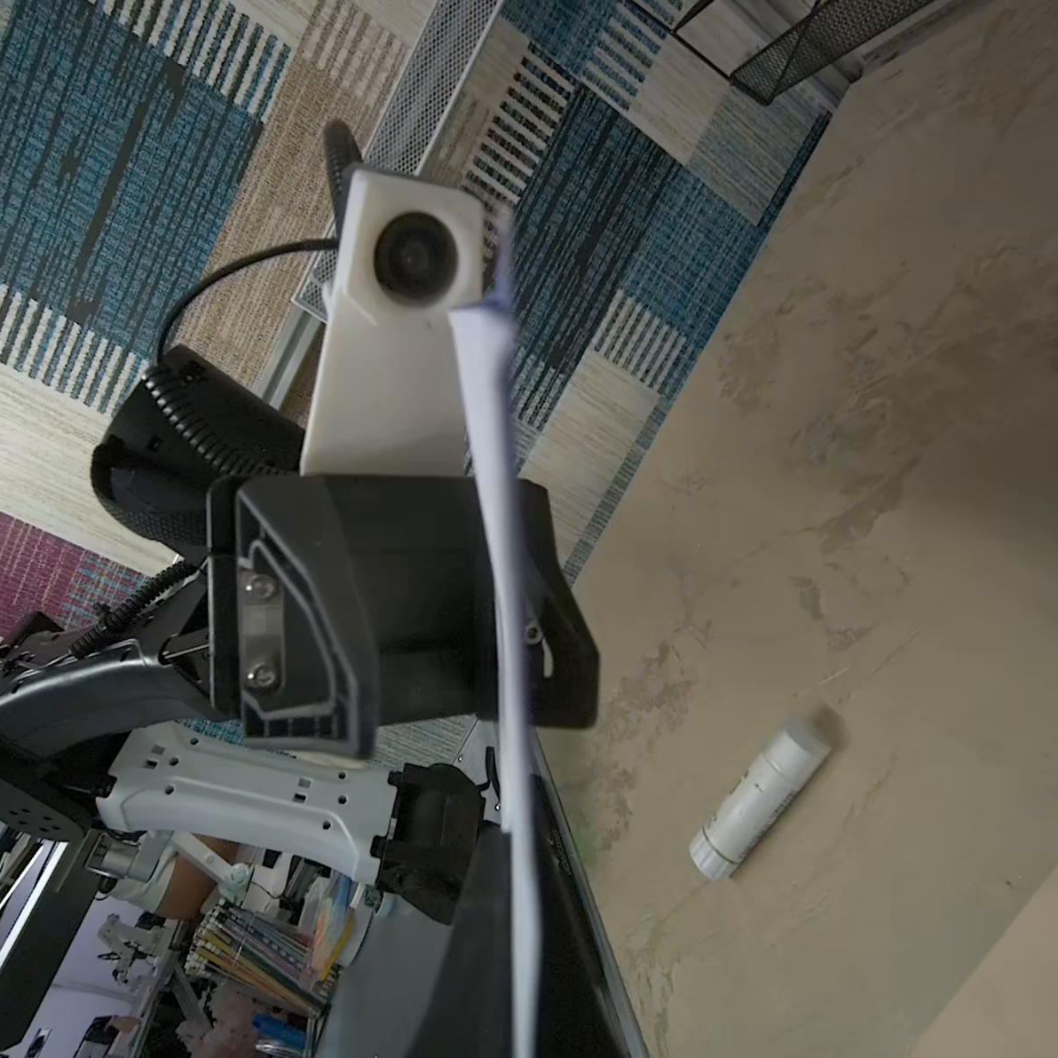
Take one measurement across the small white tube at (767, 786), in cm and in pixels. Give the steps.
True size ~ 9.7 cm
Edges: (700, 869), (813, 731)
Size in pixels = sqrt((813 - 700)**2 + (869 - 731)**2) = 178 px
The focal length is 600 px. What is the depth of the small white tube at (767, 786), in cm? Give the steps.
Distance = focal length * true size / size in pixels = 600 * 9.7 / 178 = 32.7 cm
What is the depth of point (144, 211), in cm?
60.1
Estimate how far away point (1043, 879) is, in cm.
22.2
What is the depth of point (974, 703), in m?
0.268
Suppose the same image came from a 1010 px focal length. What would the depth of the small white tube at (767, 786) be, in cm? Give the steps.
Distance = focal length * true size / size in pixels = 1010 * 9.7 / 178 = 55.0 cm
